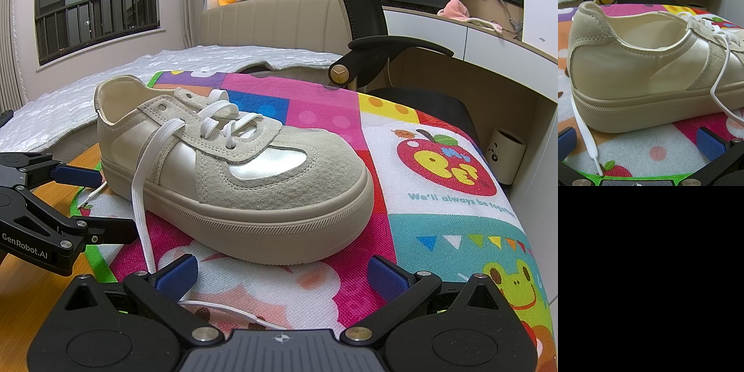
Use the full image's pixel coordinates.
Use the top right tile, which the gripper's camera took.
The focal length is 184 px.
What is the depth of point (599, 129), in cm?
14.6
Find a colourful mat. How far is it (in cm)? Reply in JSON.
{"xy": [635, 151], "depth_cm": 14.0}
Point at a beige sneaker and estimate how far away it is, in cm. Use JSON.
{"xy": [660, 69], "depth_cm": 13.2}
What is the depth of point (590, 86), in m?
0.13
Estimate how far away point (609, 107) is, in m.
0.14
